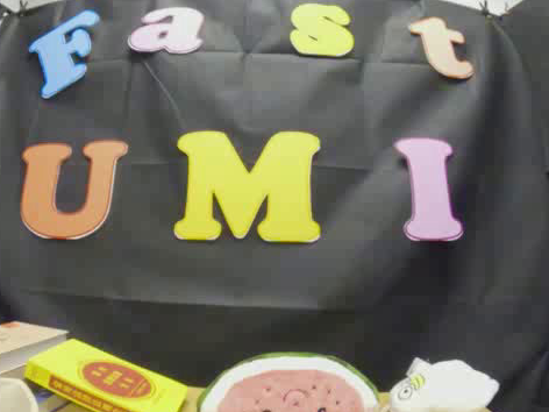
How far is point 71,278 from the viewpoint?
33.85 inches

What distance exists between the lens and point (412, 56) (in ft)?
3.336

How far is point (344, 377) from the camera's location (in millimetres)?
533

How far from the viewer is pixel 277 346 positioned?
83.7cm

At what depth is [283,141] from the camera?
0.953 meters

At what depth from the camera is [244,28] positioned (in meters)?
1.019

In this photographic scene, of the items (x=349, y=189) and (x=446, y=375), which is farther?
(x=349, y=189)

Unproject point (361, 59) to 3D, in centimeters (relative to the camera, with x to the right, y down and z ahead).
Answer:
(26.2, -49.9, 100.9)

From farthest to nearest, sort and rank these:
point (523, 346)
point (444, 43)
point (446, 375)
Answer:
point (444, 43)
point (523, 346)
point (446, 375)

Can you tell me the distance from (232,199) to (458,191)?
0.603 meters

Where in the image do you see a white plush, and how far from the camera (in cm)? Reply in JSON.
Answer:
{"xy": [443, 390], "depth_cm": 50.0}

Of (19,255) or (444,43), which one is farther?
(444,43)

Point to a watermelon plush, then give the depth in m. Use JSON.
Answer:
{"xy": [287, 392], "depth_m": 0.517}

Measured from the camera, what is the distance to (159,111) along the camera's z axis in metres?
0.971

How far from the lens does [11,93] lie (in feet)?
3.123

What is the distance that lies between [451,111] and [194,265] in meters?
0.871

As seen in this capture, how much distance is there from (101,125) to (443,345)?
1163mm

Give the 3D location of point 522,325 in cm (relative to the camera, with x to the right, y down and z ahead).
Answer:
(71.2, 34.4, 82.6)

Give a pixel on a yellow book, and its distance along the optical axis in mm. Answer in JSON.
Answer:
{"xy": [107, 385], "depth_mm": 494}

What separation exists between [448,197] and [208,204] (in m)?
0.623
